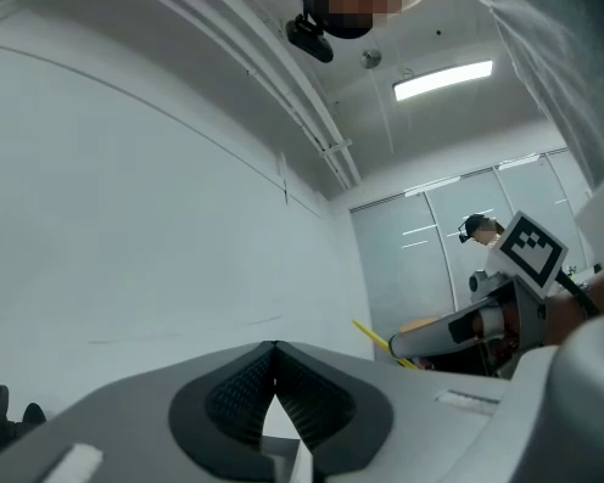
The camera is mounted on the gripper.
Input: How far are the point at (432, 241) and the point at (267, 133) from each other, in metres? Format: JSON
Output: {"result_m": 2.15}
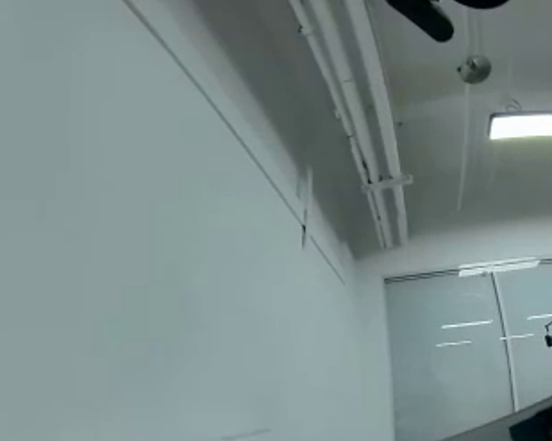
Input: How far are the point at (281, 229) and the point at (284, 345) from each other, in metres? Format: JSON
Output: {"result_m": 0.50}
